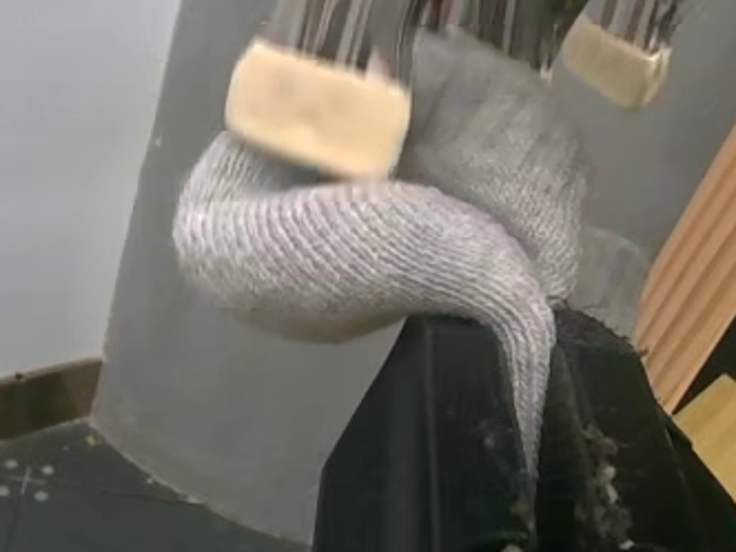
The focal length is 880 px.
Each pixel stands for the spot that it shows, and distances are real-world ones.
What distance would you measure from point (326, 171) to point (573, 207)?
28 mm

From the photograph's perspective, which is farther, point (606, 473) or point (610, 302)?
point (610, 302)

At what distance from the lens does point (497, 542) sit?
2.40 inches

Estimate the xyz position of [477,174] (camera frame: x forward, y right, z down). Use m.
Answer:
(0.091, 0.012, -0.011)

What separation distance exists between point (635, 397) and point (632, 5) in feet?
0.268

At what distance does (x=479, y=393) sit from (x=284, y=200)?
0.026 m

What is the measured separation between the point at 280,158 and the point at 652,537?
0.155 ft

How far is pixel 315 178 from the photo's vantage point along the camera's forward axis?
84 millimetres

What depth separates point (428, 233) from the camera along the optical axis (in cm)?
7.7

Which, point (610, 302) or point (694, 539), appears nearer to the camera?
point (694, 539)

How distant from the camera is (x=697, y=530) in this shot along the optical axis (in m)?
0.063

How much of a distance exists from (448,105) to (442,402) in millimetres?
38

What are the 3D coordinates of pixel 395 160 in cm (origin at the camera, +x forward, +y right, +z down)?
(8.4, 0.3, -1.1)

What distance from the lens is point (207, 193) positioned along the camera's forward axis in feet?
0.282

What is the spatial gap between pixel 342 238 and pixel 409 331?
0.033ft

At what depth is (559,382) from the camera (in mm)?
74

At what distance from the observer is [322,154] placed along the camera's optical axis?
0.082m

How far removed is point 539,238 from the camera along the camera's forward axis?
9.0 cm

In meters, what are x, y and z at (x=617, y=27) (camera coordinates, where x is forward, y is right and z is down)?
(0.135, 0.039, -0.039)

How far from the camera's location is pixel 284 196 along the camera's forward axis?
0.268ft
